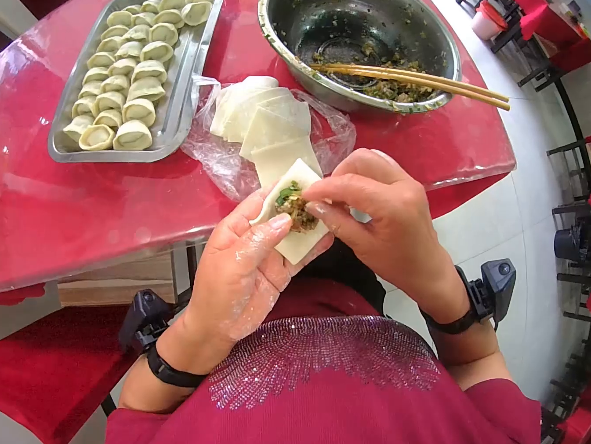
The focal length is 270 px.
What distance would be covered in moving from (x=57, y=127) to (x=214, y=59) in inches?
9.35

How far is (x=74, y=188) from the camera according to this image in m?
0.261

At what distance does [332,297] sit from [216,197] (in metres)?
0.209

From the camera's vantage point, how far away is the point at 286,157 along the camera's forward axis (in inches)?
10.59

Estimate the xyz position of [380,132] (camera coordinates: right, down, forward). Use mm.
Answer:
(106, -108, 304)

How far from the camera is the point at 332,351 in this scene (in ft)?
0.673

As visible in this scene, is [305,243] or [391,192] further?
[305,243]

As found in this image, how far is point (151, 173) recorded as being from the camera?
271 millimetres

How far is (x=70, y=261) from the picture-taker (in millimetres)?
254

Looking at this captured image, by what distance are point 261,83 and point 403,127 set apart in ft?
0.590

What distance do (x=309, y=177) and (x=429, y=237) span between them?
9.7cm

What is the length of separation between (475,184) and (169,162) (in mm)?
593

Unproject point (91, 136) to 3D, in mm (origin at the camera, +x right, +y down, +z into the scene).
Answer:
(-239, -108, 244)

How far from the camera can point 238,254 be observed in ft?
0.538

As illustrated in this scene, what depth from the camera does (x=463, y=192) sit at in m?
0.528

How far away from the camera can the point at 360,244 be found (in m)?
0.177

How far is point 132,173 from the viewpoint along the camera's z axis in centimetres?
27.0

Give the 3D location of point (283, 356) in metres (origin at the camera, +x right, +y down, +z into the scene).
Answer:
(-0.007, 0.108, 0.198)

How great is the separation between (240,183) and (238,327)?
142 millimetres
